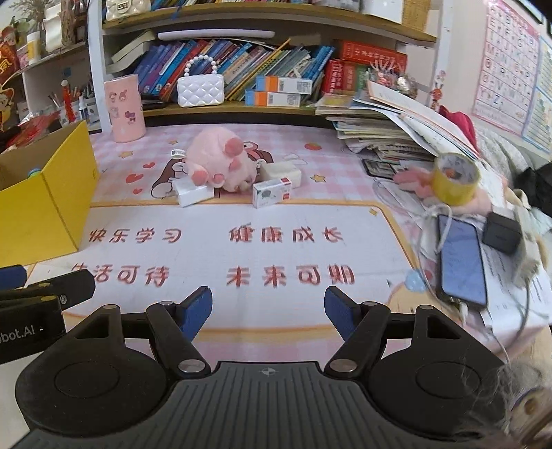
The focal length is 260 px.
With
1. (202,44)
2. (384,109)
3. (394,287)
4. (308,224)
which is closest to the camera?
(394,287)

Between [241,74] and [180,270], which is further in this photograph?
[241,74]

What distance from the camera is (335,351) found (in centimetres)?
20.1

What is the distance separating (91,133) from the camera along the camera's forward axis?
25.49 inches

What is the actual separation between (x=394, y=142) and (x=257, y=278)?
41.6 cm

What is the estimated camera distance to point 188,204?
1.127 ft

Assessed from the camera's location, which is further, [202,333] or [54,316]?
[202,333]

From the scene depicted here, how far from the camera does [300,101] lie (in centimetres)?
62.7

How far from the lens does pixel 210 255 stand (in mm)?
280

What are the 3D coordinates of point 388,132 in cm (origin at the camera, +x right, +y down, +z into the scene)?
(24.6, -19.9, 45.7)

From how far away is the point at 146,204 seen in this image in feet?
1.135

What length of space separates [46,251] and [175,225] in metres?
0.188

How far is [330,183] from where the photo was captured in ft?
1.341

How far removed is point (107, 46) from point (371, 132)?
736mm

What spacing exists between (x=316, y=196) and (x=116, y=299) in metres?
0.301

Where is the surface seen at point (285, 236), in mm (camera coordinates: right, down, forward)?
(22, 7, 310)

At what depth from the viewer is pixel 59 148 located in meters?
0.237
